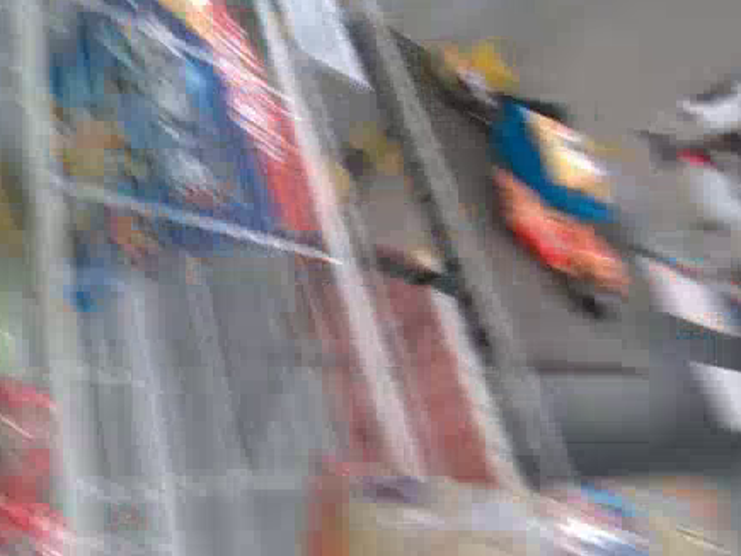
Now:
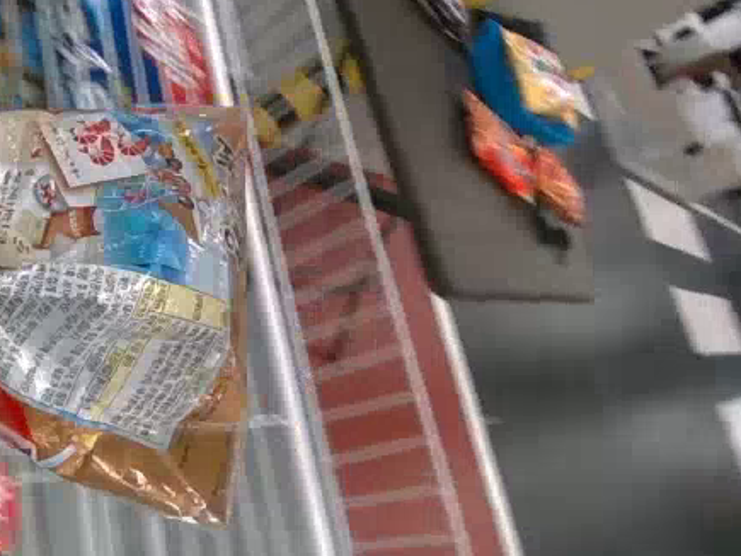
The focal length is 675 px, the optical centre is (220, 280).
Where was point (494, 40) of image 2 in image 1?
[519, 121]
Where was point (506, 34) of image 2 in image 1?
[531, 116]
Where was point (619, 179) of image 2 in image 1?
[634, 257]
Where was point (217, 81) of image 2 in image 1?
[304, 153]
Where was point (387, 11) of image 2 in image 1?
[418, 95]
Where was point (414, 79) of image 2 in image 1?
[449, 158]
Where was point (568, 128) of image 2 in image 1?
[596, 203]
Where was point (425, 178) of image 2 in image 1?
[467, 251]
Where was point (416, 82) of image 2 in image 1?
[450, 161]
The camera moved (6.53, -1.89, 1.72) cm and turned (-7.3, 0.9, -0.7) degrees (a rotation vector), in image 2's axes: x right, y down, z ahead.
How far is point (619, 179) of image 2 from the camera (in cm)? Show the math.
In image 1: (634, 257)
Lens distortion: small
With the camera's turn undone = (634, 257) rotated by (7.3, -0.9, 0.7) degrees = (625, 176)
Disparity in x = 625 − 619 = 6 px, too small to triangulate
Estimated depth ≈ 522.9 cm
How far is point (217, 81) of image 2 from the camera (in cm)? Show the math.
In image 1: (304, 153)
Lens distortion: small
With the camera's turn undone = (304, 153) rotated by (7.3, -0.9, 0.7) degrees = (298, 63)
Disparity in x = 298 − 217 = 81 px
Pixels from centre = 298 − 220 = 78 px
Depth = (focal length × move right − pixels from centre × move ahead) ÷ disparity = (675 × 6.53 − 78 × 1.72) ÷ 81 = (4407.75 − 134.16) ÷ 81 = 4273.59 ÷ 81 = 52.8 cm
